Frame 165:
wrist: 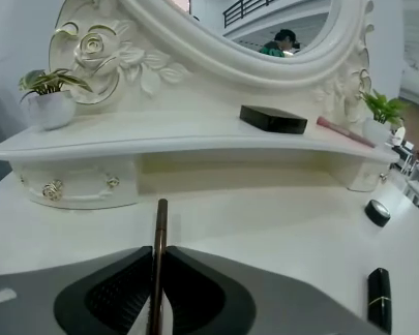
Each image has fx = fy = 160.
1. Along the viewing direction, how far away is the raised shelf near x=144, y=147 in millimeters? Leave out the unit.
121
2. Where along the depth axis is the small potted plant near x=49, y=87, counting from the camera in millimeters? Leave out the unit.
102
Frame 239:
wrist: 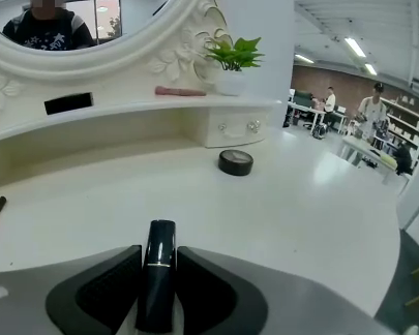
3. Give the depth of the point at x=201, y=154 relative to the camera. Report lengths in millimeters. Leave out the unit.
268
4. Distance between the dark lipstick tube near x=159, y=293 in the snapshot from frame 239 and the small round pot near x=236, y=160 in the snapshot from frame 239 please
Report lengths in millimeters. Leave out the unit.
180
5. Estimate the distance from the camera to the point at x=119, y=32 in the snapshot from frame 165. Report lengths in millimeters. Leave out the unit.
149
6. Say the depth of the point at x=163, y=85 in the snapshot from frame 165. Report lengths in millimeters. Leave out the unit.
209
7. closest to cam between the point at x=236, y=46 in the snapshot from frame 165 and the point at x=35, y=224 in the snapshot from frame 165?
point at x=35, y=224 in the snapshot from frame 165
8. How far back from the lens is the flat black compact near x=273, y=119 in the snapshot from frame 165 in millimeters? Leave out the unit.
171
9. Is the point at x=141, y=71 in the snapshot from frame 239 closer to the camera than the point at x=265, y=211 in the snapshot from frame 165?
no
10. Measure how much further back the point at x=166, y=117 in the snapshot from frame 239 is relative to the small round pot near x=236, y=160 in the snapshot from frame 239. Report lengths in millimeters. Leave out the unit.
93
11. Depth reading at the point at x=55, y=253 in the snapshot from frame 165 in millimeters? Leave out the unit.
89
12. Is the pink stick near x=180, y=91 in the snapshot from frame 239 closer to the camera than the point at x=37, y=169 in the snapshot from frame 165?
no
